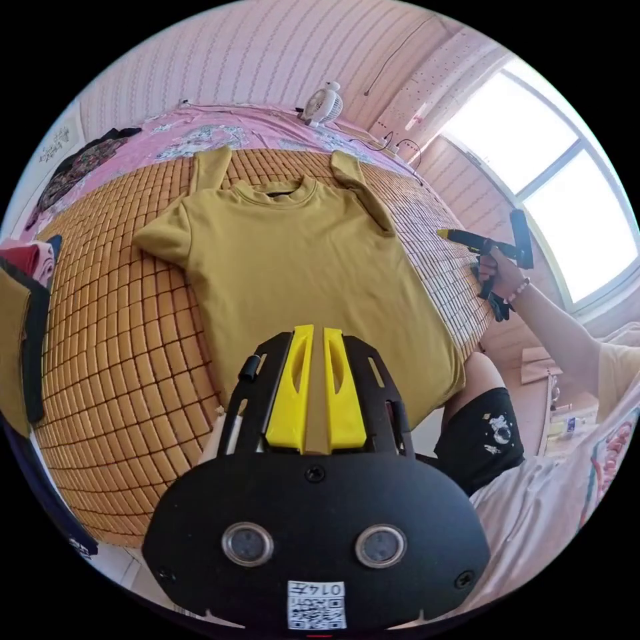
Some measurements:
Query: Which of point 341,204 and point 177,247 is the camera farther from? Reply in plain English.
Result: Ranking point 341,204 and point 177,247 by depth, the farther comes out as point 341,204.
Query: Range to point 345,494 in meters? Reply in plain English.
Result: Measured from the camera, point 345,494 is 0.040 meters away.
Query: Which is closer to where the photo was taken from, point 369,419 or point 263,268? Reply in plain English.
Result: Of the two, point 369,419 and point 263,268, the one nearest the camera is point 369,419.
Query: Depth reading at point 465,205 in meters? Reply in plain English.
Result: The distance from the camera to point 465,205 is 1.036 meters.
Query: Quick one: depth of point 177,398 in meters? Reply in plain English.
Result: The estimated depth of point 177,398 from the camera is 0.170 meters.
